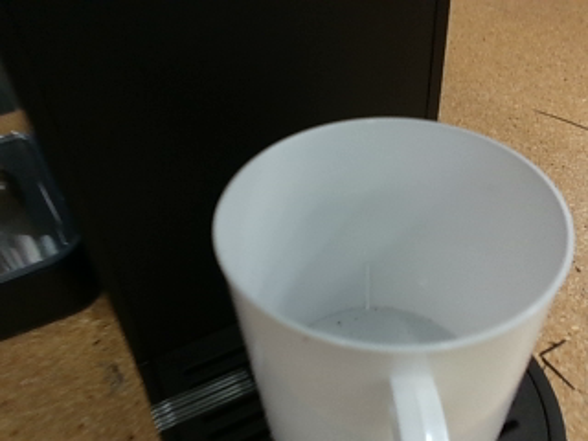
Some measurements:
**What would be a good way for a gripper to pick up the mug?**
Grasp it by its handle or pinch one side of its rim, keeping it upright.

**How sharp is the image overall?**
Somewhat blurry

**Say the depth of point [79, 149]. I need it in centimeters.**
about 13.7 centimeters

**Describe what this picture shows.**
A white mug stands in front of a tall black appliance on a tan, speckled surface, with part of a dark container visible at the left.

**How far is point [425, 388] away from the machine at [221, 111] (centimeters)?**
about 8.9 centimeters

